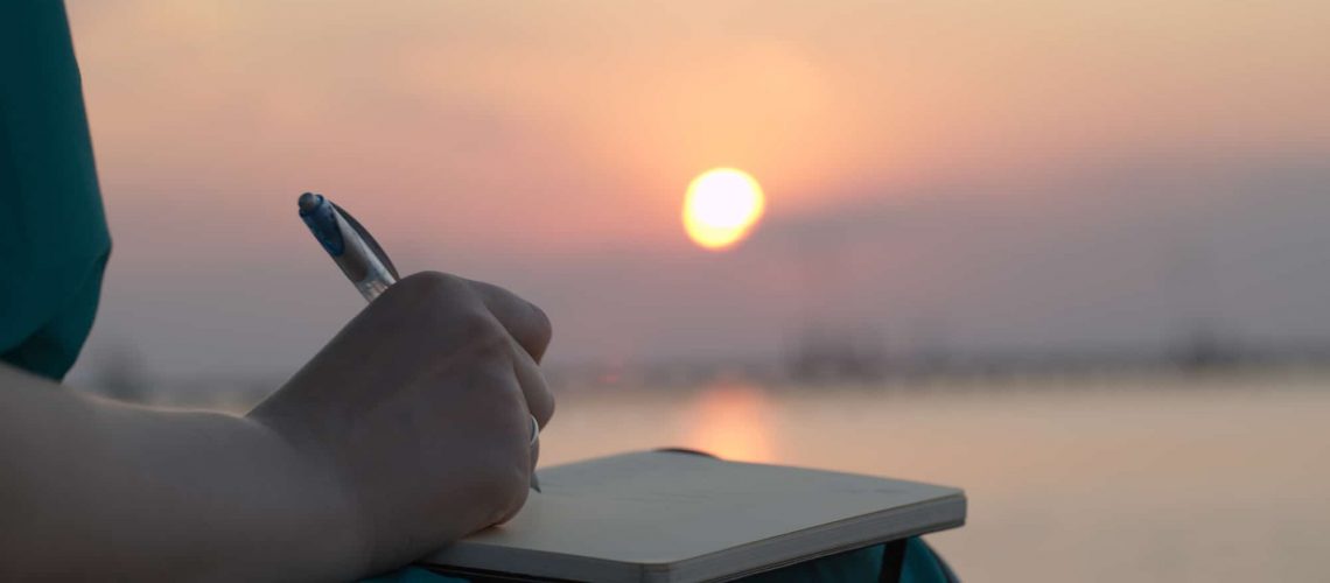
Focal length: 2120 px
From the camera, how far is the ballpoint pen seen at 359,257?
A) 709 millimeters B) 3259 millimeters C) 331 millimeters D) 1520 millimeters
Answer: A
